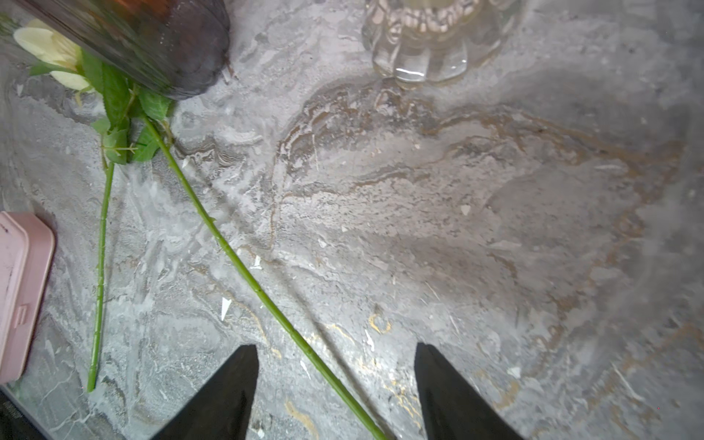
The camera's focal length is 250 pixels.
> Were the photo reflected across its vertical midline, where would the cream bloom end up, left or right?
right
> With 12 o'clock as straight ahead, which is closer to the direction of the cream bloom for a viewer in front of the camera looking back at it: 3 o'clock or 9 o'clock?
3 o'clock
